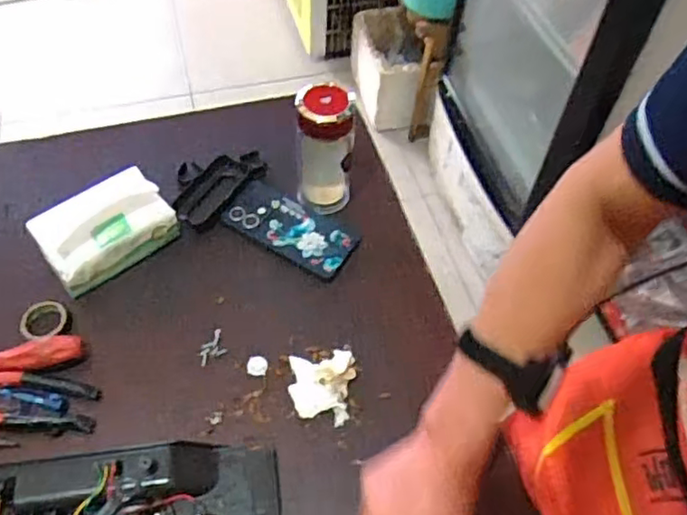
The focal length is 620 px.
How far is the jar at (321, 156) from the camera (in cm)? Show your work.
Opposite edges: (324, 82), (324, 214)
Actual span parallel to the image plane ≈ 15.5 cm
Span in the image = 214 − 82 = 132 px
Depth = focal length × actual span ÷ span in the image = 620 × 15.5 ÷ 132 = 72.8 cm
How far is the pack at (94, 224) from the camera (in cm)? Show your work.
Opposite edges: (47, 262), (162, 196)
Actual span parallel to the image plane ≈ 15.2 cm
Span in the image = √((162 − 47)² + (262 − 196)²) = 133 px
Depth = focal length × actual span ÷ span in the image = 620 × 15.2 ÷ 133 = 70.9 cm
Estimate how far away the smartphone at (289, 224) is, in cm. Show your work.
Opposite edges: (235, 198), (348, 260)
Actual span parallel to the image plane ≈ 15.7 cm
Span in the image = √((348 − 235)² + (260 − 198)²) = 129 px
Depth = focal length × actual span ÷ span in the image = 620 × 15.7 ÷ 129 = 75.5 cm
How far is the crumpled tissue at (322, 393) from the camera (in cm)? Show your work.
Opposite edges: (334, 349), (334, 427)
Actual span parallel to the image plane ≈ 7.9 cm
Span in the image = 427 − 349 = 78 px
Depth = focal length × actual span ÷ span in the image = 620 × 7.9 ÷ 78 = 62.8 cm
